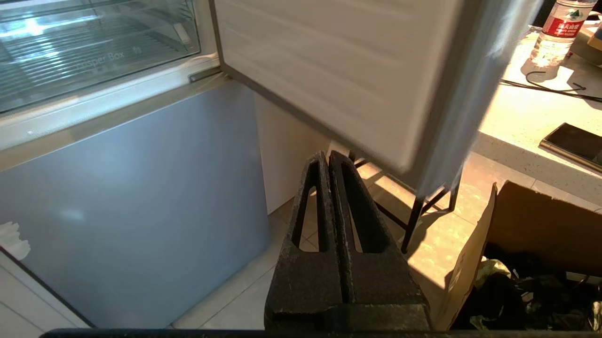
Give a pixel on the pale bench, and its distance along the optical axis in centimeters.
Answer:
[526, 117], 50.9 centimeters

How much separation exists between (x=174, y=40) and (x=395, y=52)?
510 mm

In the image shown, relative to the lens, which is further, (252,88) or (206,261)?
(206,261)

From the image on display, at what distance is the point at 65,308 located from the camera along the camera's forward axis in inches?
31.06

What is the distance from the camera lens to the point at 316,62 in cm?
49.8

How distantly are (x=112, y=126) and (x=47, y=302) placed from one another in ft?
1.697

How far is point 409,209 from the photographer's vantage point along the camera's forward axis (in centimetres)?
143.4

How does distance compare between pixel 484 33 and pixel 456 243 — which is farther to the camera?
pixel 456 243

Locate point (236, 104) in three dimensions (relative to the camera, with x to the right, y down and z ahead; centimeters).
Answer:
(-16.6, -16.5, 77.1)

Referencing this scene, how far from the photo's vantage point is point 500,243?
115.9cm

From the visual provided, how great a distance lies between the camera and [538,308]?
39.07 inches

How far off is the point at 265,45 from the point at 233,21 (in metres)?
0.095

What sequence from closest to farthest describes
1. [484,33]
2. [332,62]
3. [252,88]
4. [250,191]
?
[484,33] → [332,62] → [252,88] → [250,191]

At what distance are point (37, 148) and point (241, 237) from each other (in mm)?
652

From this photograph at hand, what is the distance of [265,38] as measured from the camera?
0.557 metres

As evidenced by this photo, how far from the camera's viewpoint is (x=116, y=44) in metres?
0.597

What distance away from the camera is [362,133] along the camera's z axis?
503 millimetres

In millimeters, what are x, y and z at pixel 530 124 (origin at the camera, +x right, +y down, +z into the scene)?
(377, -73, 494)

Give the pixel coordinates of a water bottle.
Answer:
(557, 33)
